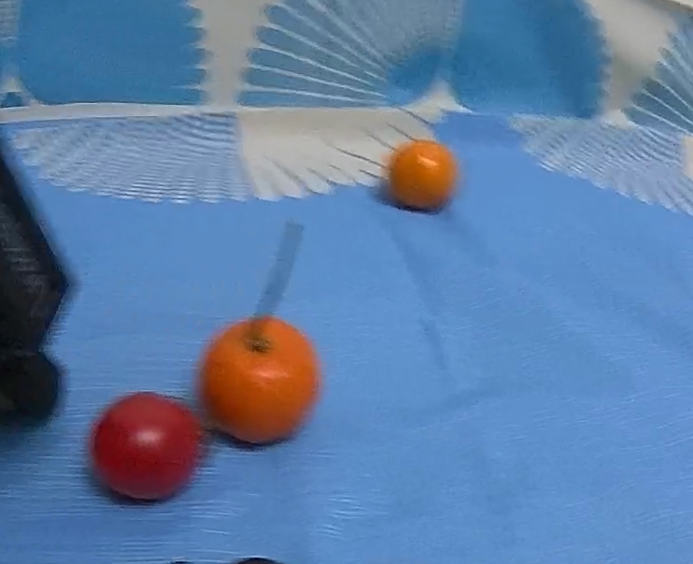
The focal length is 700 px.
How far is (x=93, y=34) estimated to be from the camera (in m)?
0.432

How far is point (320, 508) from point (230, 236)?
162 mm

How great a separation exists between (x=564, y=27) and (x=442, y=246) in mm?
272

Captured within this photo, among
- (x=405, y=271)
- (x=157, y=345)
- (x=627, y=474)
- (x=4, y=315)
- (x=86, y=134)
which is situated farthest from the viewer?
(x=86, y=134)

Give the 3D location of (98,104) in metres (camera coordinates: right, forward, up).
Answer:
(-0.164, 0.448, 0.126)

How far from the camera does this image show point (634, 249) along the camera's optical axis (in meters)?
0.339

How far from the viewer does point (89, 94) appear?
0.445 metres

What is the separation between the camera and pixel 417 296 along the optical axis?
0.924ft

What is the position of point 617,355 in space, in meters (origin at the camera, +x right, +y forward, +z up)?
(0.105, 0.256, -0.025)

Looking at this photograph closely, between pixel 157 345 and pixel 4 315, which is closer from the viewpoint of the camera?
pixel 4 315

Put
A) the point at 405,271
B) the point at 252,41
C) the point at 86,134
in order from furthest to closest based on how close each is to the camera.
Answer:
the point at 252,41 → the point at 86,134 → the point at 405,271

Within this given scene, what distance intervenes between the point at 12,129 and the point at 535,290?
0.344 meters

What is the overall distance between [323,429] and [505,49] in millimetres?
373

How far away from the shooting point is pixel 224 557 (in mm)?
166

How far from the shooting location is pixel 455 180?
0.349 meters

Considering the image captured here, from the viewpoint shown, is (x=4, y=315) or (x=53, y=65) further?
(x=53, y=65)

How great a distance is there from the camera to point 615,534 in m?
0.180

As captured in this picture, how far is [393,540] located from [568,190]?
27.8 cm

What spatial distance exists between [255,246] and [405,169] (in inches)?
3.51

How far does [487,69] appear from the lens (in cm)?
49.1

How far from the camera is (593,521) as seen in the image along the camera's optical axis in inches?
7.23

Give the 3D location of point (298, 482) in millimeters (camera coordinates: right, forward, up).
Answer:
(-13, 192, -56)

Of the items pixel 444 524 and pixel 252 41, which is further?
pixel 252 41
